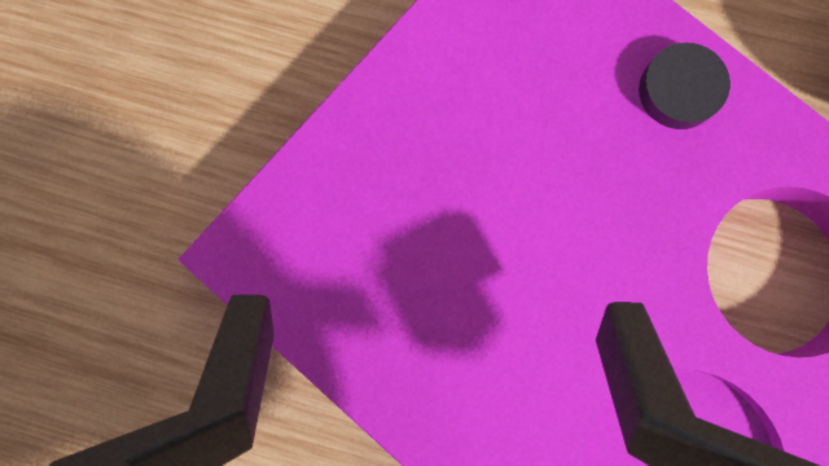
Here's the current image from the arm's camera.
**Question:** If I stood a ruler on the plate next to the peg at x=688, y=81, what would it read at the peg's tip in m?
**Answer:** 0.006

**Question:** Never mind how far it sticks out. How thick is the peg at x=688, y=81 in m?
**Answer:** 0.020

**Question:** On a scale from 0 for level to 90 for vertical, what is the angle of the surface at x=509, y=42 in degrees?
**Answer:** 0

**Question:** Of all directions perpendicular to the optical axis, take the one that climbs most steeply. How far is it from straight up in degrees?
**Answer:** 82

